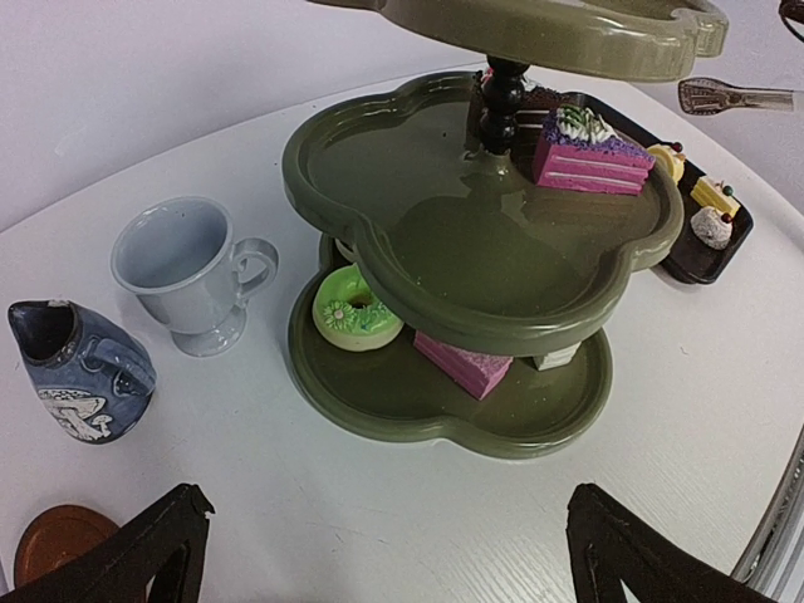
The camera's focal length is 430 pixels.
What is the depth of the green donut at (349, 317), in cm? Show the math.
True size: about 6.4 cm
Opposite edges: (323, 281), (377, 347)
Apparent size = sqrt((377 - 323)^2 + (347 - 281)^2) = 85 px
Distance from the camera = focal length * true size / apparent size = 430 * 6.4 / 85 = 32.4 cm
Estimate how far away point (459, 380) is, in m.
0.293
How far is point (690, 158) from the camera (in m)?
0.541
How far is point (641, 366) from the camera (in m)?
0.316
